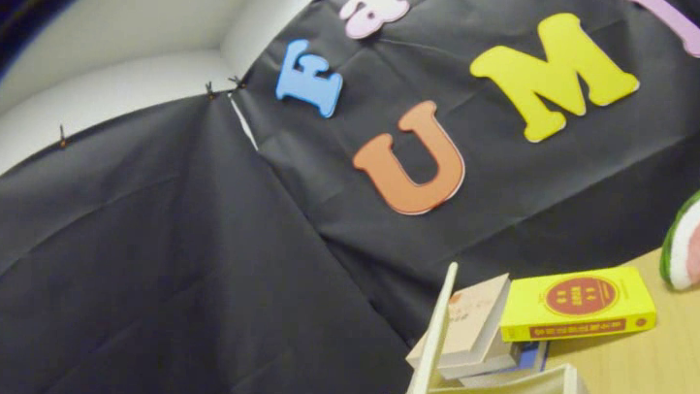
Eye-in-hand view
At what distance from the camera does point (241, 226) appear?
0.976 m
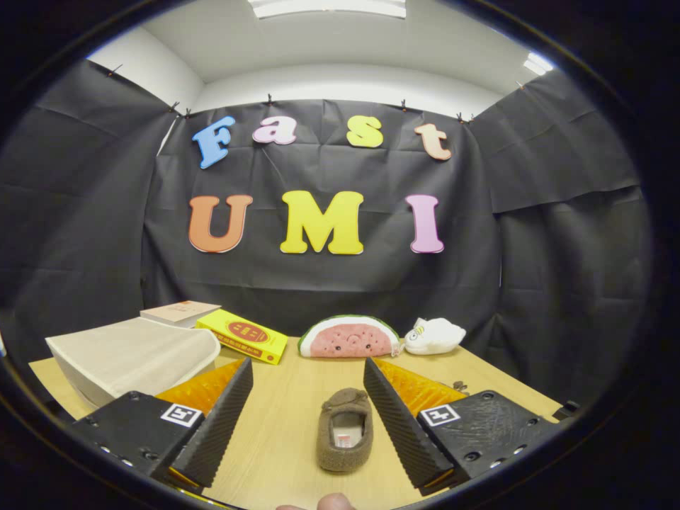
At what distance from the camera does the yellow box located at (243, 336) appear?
0.569 m
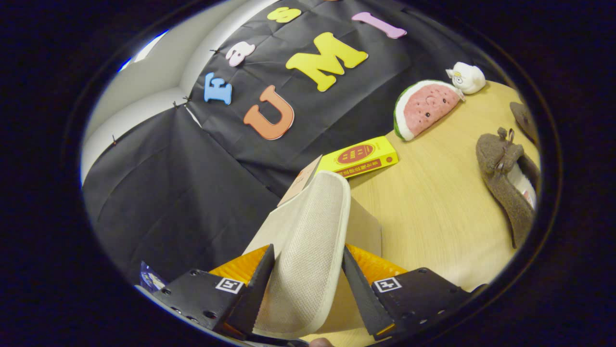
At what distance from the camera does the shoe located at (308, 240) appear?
0.129 m
